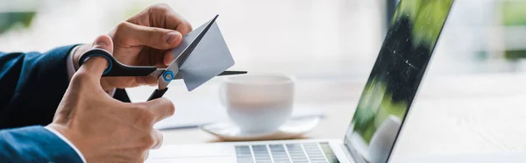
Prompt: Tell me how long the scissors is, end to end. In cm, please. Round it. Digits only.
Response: 18

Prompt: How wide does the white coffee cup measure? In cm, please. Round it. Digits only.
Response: 10

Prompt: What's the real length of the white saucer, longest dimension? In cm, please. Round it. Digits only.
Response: 16

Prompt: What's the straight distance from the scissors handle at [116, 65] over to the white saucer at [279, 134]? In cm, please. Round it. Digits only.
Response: 29

